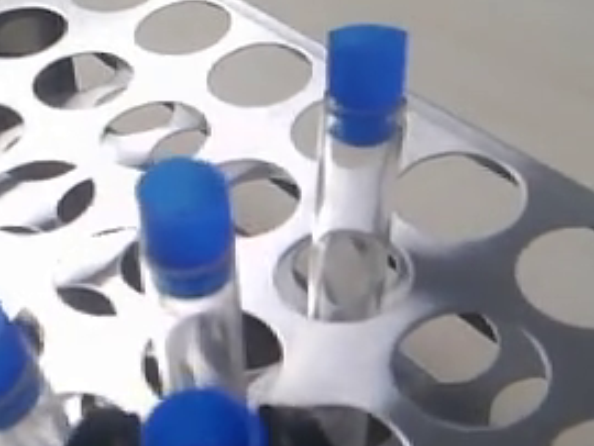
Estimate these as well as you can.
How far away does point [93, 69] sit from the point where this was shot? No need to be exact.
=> 24 centimeters
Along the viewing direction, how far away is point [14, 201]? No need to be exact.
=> 19 centimeters
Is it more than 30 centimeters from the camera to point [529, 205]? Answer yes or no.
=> No
